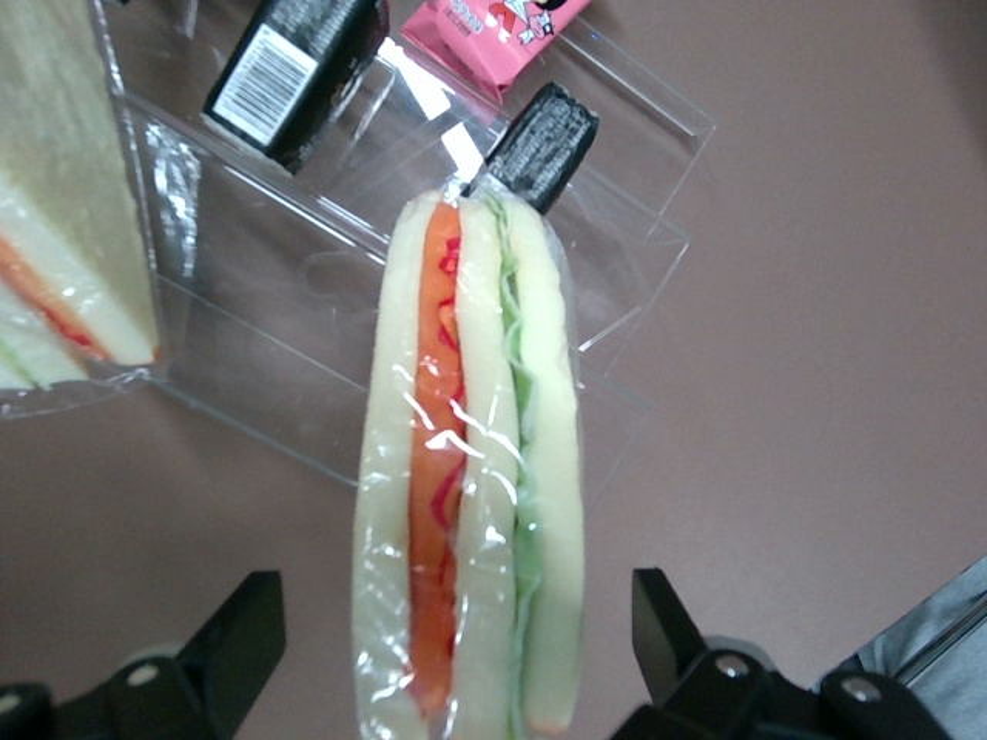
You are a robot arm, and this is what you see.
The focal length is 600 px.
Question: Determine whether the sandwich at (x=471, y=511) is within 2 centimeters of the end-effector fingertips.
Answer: no

